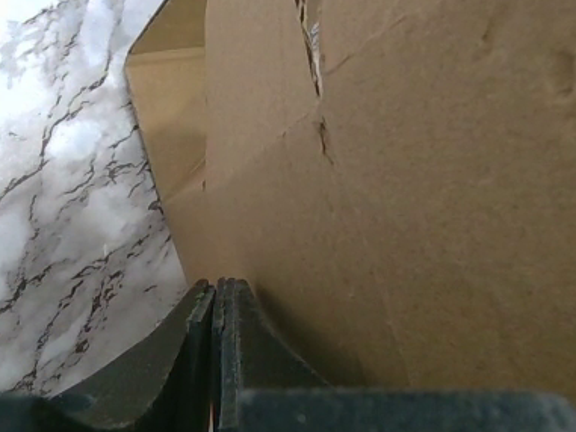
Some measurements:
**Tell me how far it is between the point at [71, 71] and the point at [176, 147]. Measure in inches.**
1.7 inches

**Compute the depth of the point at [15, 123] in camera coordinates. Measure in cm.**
18.5 centimeters

